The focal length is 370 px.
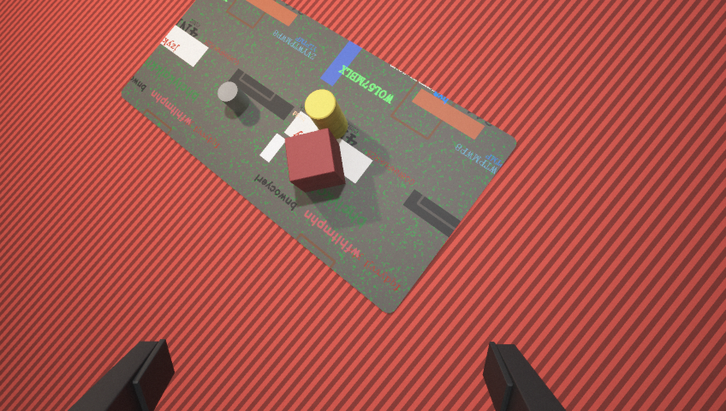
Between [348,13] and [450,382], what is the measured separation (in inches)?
17.57

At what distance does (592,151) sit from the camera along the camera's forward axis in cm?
38.3

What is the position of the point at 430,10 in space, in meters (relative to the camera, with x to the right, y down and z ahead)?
(0.082, -0.238, 0.451)

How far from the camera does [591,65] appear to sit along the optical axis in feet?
1.316

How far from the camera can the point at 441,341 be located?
37.2 centimetres

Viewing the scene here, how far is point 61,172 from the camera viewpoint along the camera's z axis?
50.4cm

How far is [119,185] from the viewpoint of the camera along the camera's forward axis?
48.2cm

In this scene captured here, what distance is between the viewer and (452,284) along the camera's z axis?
38.1cm

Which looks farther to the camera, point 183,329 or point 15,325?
point 15,325

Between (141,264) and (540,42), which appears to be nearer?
(540,42)

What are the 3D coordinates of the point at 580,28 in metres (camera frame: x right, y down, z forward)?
(0.243, -0.198, 0.412)

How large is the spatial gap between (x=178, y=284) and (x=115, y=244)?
4.23 inches

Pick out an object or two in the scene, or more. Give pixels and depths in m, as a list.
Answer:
- cylinder (326, 112): 0.380 m
- cube (314, 160): 0.382 m

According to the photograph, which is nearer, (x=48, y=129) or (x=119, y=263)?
(x=119, y=263)

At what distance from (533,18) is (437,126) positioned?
0.169m

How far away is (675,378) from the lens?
1.083 ft

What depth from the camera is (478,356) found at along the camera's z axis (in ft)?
1.191

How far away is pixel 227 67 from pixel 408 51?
9.38 inches
